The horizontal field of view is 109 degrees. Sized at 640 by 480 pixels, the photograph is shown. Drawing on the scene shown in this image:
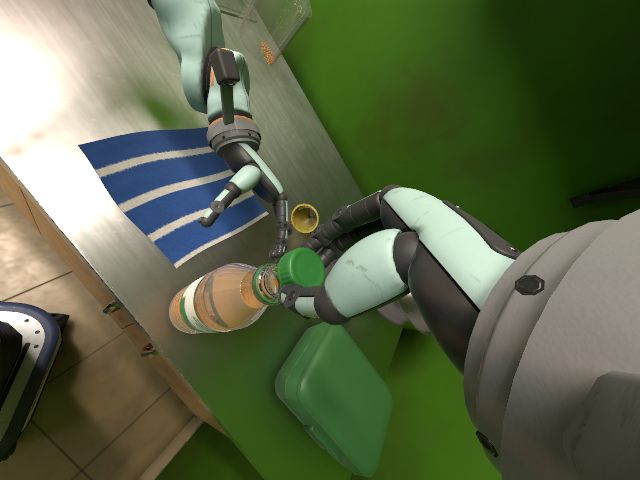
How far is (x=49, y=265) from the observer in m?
0.84

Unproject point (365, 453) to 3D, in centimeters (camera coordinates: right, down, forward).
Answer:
(6.8, 31.9, 34.4)

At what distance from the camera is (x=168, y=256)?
312 mm

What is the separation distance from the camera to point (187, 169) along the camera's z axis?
0.37 meters

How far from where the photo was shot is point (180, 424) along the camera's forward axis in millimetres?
957

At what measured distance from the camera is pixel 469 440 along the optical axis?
0.42 metres

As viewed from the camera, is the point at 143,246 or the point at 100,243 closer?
the point at 100,243

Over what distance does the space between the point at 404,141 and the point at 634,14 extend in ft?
1.23

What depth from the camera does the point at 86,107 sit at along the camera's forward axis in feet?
0.99

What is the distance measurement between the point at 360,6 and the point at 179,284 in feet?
2.26

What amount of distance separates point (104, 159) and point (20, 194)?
53.4 cm

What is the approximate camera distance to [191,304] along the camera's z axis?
0.22 m

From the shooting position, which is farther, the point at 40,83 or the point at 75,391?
the point at 75,391

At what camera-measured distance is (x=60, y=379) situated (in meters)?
0.78

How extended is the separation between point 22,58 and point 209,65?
0.23 metres

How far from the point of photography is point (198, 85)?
0.27 meters

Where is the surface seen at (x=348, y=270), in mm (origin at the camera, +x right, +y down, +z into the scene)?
(10, 11, 84)

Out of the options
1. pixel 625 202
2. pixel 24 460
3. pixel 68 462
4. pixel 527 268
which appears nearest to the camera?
pixel 527 268

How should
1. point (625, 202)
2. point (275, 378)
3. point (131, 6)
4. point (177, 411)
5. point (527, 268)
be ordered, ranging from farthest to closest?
point (177, 411)
point (625, 202)
point (131, 6)
point (275, 378)
point (527, 268)

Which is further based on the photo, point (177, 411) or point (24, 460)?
point (177, 411)

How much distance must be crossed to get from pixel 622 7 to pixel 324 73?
0.54 metres

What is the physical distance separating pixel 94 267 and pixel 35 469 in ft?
3.30

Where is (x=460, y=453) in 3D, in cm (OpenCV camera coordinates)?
(25.0, 38.0, 41.0)
